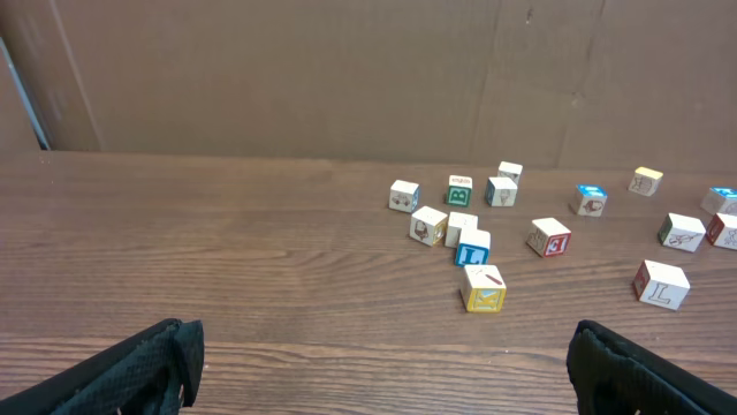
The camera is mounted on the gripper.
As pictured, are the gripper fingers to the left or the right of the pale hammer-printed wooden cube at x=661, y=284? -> left
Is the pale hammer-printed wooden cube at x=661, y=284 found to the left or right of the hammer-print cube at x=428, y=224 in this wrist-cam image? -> right
